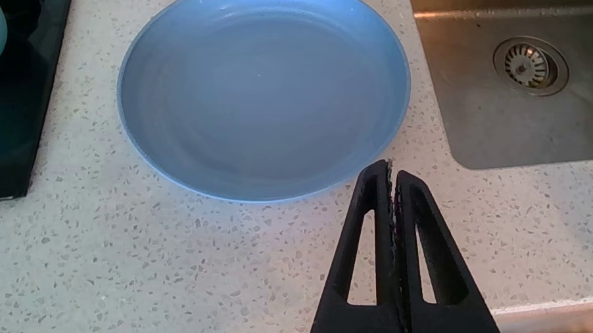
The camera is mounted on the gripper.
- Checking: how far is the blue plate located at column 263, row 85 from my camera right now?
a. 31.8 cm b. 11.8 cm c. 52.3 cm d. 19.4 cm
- a
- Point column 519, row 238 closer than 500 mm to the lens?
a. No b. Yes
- b
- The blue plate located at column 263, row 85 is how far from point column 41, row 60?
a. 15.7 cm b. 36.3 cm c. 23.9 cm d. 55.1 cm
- a
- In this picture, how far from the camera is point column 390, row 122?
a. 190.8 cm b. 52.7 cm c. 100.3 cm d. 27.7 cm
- d
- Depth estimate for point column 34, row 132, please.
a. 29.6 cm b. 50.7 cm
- a
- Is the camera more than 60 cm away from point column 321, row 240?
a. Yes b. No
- b
